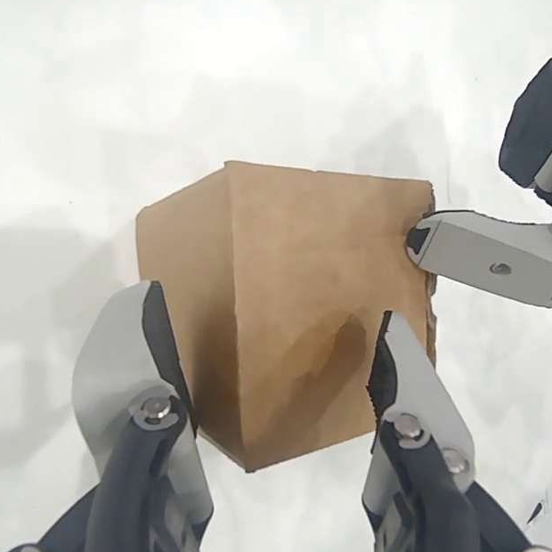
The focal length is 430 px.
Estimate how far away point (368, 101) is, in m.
0.228
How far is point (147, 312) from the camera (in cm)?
11.0
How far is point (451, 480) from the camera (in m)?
0.080
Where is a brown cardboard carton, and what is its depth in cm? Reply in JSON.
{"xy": [280, 270], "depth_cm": 11.4}
